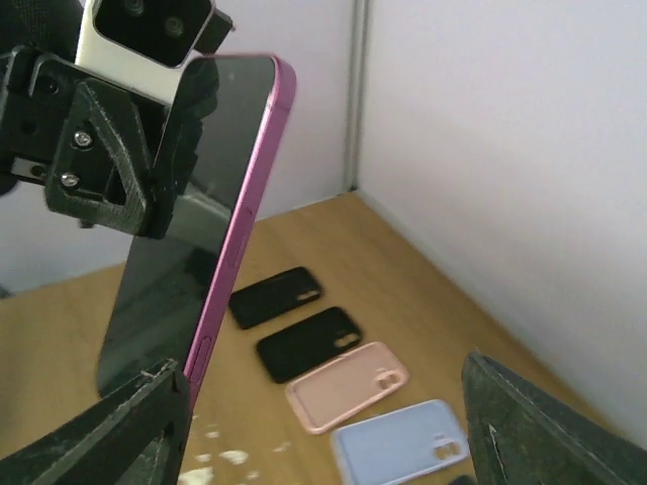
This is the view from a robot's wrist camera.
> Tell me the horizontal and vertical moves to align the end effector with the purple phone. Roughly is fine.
Left: 2 in and up: 0 in.
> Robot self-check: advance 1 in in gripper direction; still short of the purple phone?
Yep.
